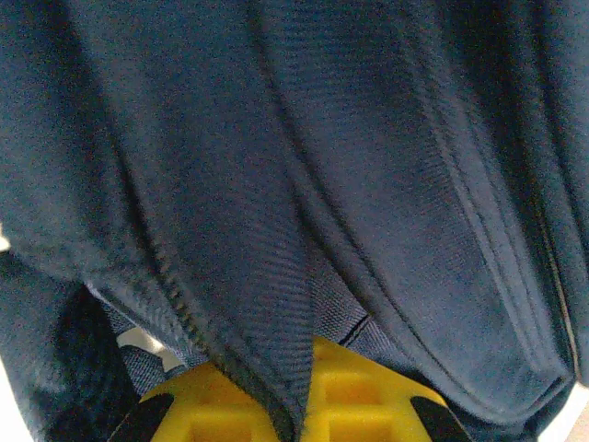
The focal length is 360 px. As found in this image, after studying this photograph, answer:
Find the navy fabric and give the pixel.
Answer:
[276,304]

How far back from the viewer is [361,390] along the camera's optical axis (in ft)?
0.23

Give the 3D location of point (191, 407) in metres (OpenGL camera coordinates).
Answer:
(-0.016, -0.031, -0.060)

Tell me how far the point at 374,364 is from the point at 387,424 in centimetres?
1.7

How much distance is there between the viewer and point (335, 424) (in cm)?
5.8

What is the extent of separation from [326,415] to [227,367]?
0.060 ft

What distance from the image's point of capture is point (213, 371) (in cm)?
7.2

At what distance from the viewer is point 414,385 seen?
0.07 m

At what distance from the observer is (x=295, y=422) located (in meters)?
0.06

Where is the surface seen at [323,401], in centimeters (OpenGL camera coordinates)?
(0.6, -3.1, -6.3)

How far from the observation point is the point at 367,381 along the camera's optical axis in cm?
7.0

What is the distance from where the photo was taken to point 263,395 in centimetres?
6.3

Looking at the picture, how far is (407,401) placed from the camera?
0.06m
